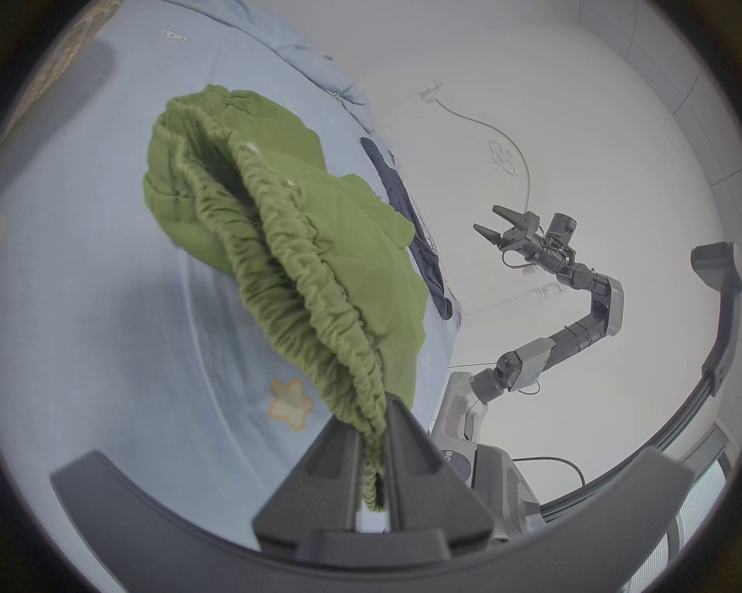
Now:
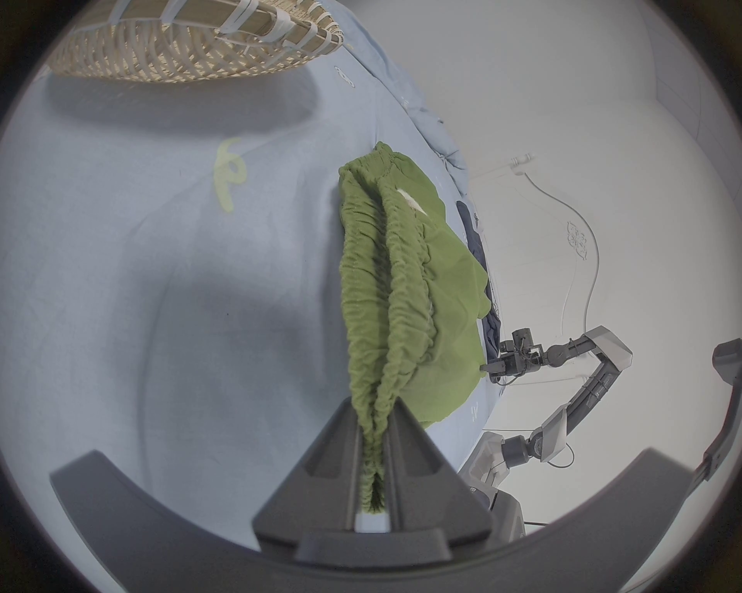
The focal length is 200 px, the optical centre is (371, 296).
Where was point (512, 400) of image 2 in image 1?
[471, 330]
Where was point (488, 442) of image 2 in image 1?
[456, 386]
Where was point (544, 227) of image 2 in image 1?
[465, 150]
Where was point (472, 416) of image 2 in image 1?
[427, 369]
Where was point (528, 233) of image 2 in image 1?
[449, 160]
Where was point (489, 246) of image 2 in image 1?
[411, 182]
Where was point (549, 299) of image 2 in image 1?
[484, 222]
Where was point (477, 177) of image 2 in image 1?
[385, 113]
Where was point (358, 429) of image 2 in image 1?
on the gripper
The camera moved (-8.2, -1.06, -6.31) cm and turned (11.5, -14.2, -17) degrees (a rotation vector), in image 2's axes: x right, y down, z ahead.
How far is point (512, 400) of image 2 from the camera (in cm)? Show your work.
In image 1: (471, 330)
Lens distortion: too large to triangulate
Depth by eye ≈ 73.1 cm
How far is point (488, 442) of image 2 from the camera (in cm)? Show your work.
In image 1: (456, 386)
Lens distortion: too large to triangulate
Depth by eye ≈ 41.1 cm
